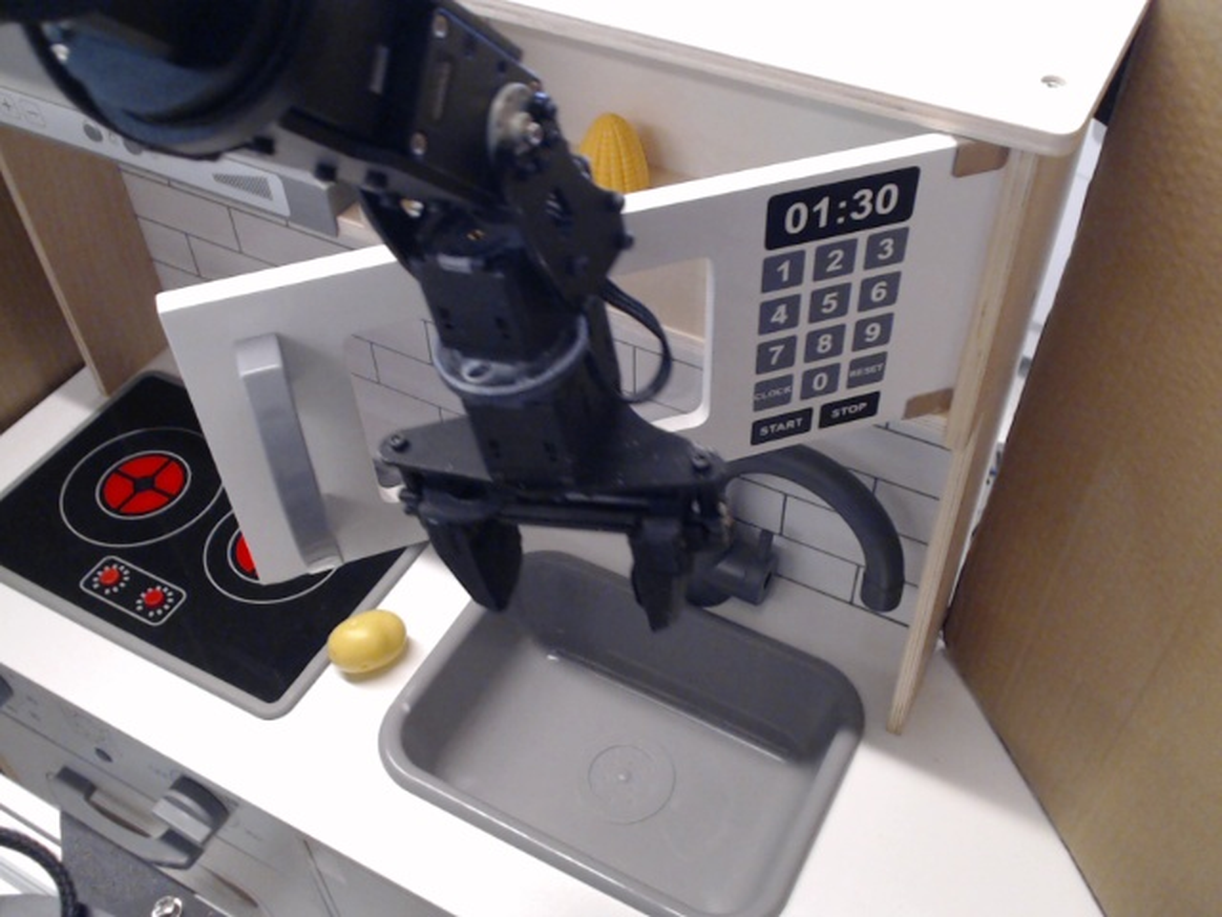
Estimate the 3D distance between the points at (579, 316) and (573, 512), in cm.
7.6
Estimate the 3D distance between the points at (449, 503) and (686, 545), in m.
0.071
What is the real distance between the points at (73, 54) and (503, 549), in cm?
22.1
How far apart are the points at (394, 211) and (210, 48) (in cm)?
10.7
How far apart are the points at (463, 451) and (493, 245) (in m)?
0.085
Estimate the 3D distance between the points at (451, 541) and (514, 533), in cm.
3.8
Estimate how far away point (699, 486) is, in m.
0.314
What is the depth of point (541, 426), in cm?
30.4
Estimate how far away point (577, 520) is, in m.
0.342
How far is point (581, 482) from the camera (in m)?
0.320
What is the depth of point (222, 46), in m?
0.167
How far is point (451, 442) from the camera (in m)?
0.340
